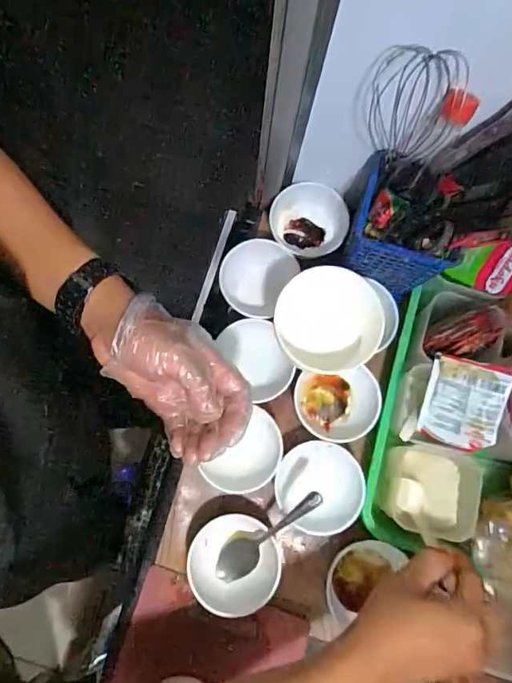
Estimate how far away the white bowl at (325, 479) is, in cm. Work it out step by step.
Opposite edges: (319, 440), (319, 536)
Physical size across the view ≈ 10.6 cm
Size in pixels = 536 − 440 = 96 px
Focal length ≈ 450 px
Depth = focal length × physical size / size in pixels = 450 × 10.6 / 96 = 49.7 cm
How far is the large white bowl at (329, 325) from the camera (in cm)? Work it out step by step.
Opposite edges: (273, 320), (385, 320)
Physical size across the view ≈ 12.4 cm
Size in pixels = 385 − 273 = 112 px
Depth = focal length × physical size / size in pixels = 450 × 12.4 / 112 = 49.8 cm
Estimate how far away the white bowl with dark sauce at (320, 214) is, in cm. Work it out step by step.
Opposite edges: (268, 220), (350, 220)
Physical size across the view ≈ 10.1 cm
Size in pixels = 350 − 268 = 82 px
Depth = focal length × physical size / size in pixels = 450 × 10.1 / 82 = 55.4 cm
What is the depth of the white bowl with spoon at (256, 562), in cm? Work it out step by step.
Opposite edges: (310, 492), (244, 616)
Physical size across the view ≈ 14.4 cm
Size in pixels = √((310 − 244)² + (616 − 492)²) = 140 px
Depth = focal length × physical size / size in pixels = 450 × 14.4 / 140 = 46.3 cm
